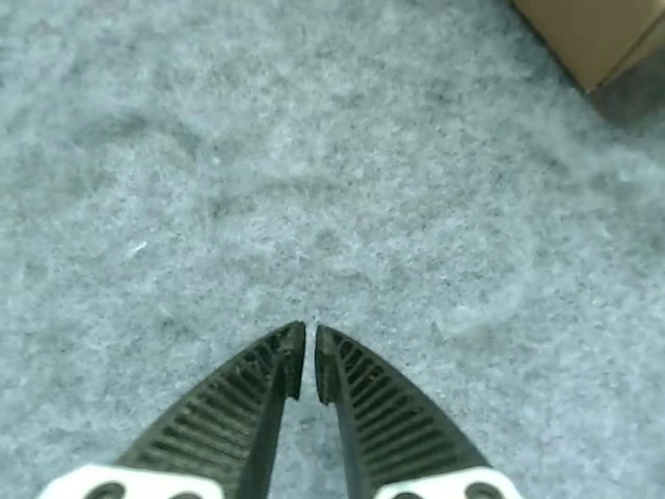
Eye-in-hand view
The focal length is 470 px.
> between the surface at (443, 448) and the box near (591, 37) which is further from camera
The box near (591, 37)
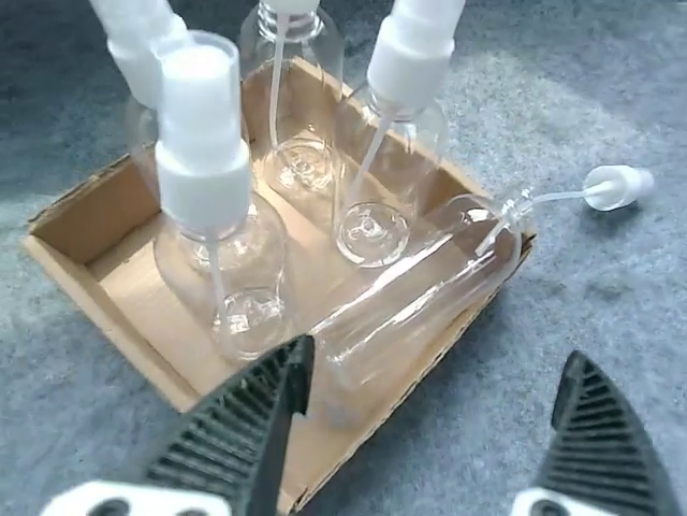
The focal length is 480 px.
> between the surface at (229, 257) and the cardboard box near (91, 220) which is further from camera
The cardboard box near (91, 220)
